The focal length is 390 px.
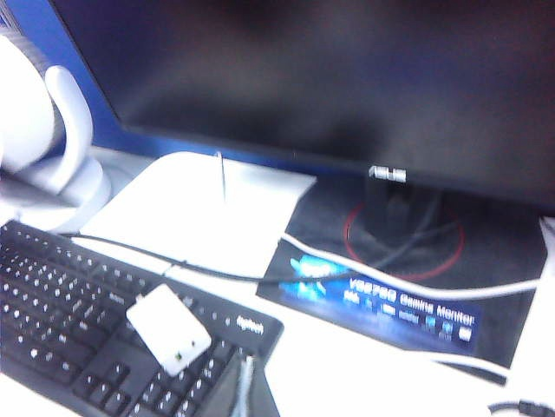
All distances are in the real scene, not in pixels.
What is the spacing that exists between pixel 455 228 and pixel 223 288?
0.847 ft

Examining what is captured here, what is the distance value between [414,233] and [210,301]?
214 millimetres

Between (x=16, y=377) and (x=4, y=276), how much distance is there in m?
0.145

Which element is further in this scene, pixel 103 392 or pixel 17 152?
pixel 17 152

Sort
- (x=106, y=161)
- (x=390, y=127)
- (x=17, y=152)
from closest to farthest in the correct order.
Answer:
(x=390, y=127), (x=17, y=152), (x=106, y=161)

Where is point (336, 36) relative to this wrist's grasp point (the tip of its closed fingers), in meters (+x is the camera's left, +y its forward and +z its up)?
(-0.043, 0.152, 0.144)

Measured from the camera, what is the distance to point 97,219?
55.5 centimetres

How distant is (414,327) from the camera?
14.03 inches

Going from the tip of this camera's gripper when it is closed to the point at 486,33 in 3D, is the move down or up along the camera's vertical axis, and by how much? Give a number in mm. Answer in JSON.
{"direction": "up", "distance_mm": 128}

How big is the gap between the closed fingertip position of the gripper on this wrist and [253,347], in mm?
279

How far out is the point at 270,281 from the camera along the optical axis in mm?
418

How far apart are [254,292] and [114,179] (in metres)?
0.398

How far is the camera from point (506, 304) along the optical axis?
35.6 cm

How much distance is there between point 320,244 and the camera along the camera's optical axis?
44.3 cm

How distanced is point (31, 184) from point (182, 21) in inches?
18.08

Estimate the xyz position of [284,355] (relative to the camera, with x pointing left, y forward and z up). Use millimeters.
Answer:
(-1, 367, -138)

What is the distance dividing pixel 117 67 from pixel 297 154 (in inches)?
7.44

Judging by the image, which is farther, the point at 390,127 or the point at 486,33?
the point at 390,127

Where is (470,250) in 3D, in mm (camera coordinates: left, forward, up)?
(-190, 401, -44)

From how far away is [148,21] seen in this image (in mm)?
313

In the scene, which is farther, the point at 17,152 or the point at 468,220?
the point at 17,152

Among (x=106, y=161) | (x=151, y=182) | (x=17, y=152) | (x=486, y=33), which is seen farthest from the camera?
(x=106, y=161)

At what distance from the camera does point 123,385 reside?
35.2 centimetres

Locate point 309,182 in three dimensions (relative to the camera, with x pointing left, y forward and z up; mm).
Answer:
(-37, 542, 35)

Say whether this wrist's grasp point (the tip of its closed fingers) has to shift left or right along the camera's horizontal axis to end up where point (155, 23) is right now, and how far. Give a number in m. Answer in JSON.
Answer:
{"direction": "left", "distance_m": 0.091}

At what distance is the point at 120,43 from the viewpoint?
346 millimetres

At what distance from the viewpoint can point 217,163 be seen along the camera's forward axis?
0.613 m
